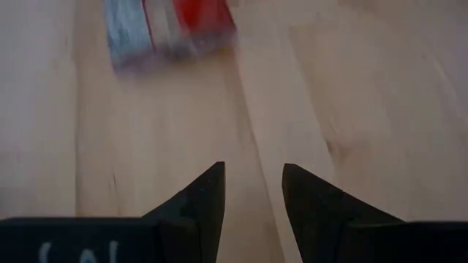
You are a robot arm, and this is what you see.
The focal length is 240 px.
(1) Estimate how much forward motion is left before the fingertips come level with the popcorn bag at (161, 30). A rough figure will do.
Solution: About 11 cm
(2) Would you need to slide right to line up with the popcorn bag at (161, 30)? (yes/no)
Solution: No
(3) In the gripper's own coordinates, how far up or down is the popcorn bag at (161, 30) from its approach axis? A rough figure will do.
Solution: 7 cm up
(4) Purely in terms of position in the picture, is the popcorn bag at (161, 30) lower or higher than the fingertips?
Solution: Higher
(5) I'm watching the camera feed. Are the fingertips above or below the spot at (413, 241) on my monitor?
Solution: Above
